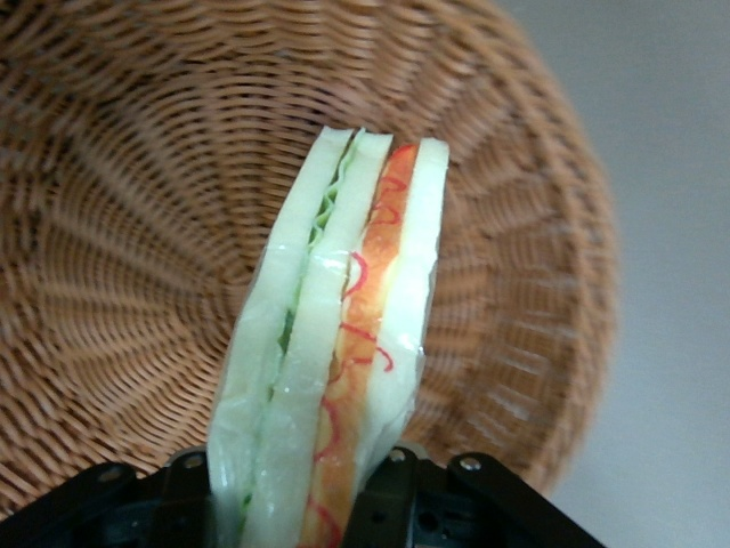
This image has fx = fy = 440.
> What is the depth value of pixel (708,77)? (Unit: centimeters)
20.8 cm
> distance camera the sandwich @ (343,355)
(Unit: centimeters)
11.8 cm
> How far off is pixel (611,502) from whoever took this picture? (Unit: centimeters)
26.1 cm
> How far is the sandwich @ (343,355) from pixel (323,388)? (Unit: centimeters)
1.0 cm
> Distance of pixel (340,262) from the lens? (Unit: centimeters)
13.0 cm
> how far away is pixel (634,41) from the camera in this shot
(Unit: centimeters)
20.4 cm
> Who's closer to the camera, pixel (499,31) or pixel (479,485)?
pixel (479,485)
